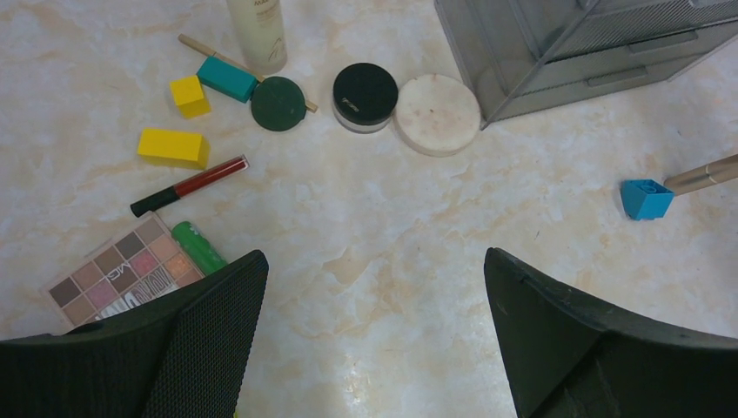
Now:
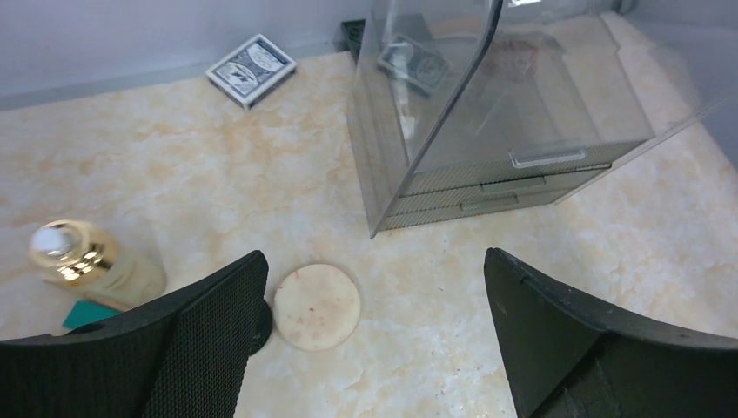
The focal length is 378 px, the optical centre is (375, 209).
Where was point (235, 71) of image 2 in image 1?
out of view
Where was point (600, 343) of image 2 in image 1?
on the gripper
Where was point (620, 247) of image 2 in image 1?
out of view
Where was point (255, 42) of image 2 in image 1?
out of view
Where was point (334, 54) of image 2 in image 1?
out of view
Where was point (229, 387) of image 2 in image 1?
on the gripper
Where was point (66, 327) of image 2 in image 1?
[199, 77]
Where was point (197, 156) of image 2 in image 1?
out of view
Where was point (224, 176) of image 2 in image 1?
out of view
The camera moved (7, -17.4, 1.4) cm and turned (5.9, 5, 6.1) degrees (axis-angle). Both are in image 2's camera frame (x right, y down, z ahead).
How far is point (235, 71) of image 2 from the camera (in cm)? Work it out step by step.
In image 1: out of view, so can't triangulate
Depth by eye ≈ 45.2 cm
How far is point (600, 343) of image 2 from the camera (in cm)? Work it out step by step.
In image 1: it moves with the camera, so can't triangulate
Depth by eye ≈ 7.2 cm
